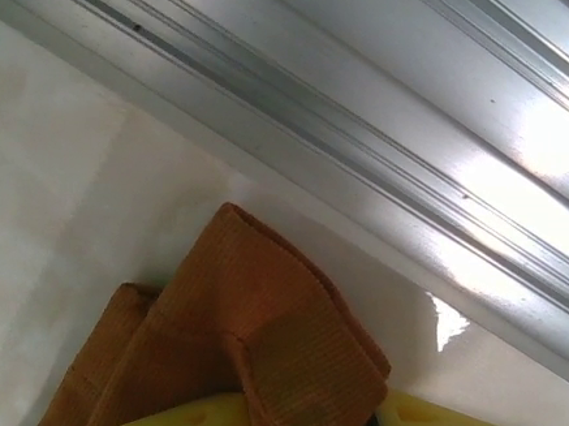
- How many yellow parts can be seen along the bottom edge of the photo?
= There are two yellow parts along the bottom edge.
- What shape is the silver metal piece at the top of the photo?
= It is a long, straight strip with grooves running along its length.
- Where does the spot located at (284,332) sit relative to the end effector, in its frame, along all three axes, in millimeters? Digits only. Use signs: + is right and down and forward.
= -3, -22, -4
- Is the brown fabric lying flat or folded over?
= Folded over
